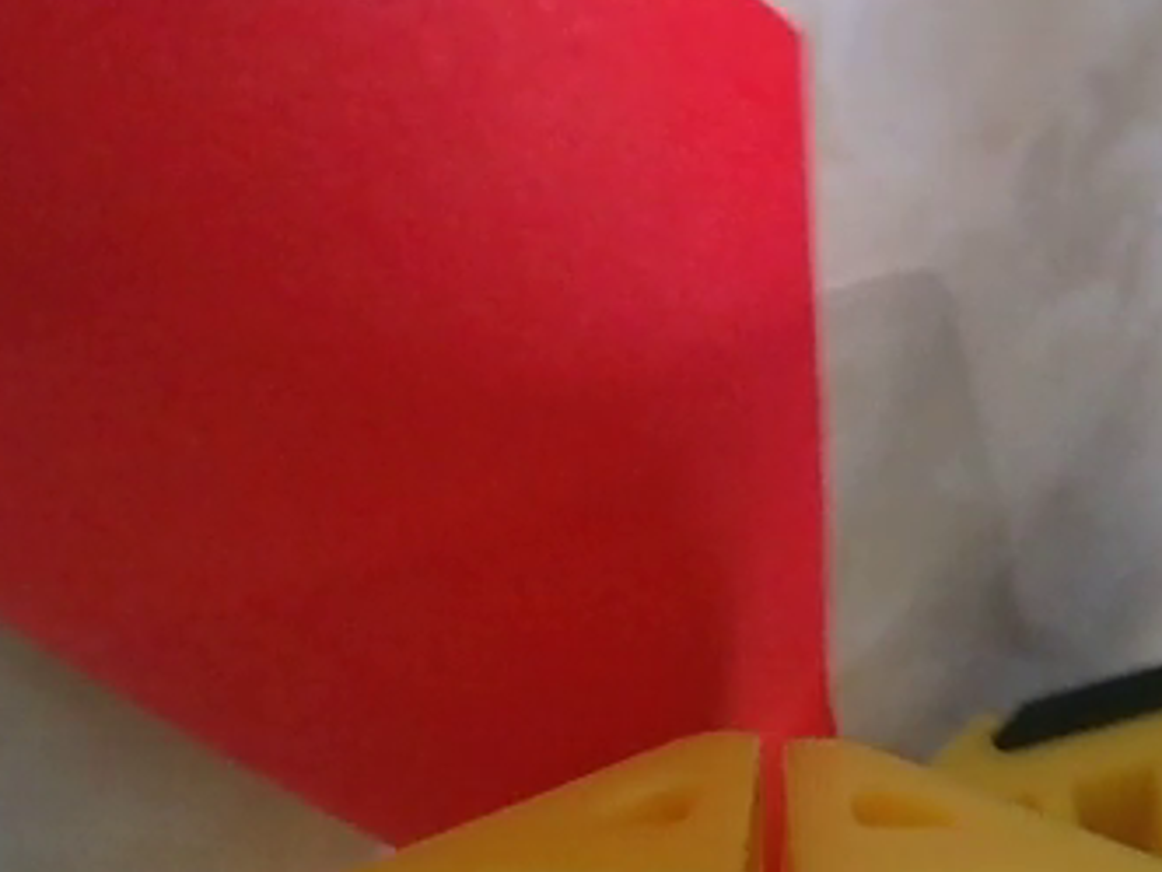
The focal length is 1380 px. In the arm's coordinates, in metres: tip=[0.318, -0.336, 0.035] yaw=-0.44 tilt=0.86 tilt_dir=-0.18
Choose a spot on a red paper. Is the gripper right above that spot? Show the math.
Red paper: pixel (239, 232)
Going straight down, the gripper lands at: (646, 730)
Offset right in the picture ≈ -0.026 m
Offset up in the picture ≈ 0.042 m
Picture right, in the arm's axes = (cos(yaw), sin(yaw)) = (cos(-0.44), sin(-0.44)) = (0.905, -0.426)
Picture up, in the arm's axes = (-sin(yaw), cos(yaw)) = (0.426, 0.905)
Move = offset right · picture right + offset up · picture up = -0.026 · (0.905, -0.426) + 0.042 · (0.426, 0.905) = (-0.006, 0.049) m
Target = tip + move = (0.318, -0.336) + (-0.006, 0.049) = (0.312, -0.287) m
Length of the move = √((-0.006)² + 0.049²) = 0.049 m
Lined up (within 0.02 m)? 0.049 ≥ 0.02, so no
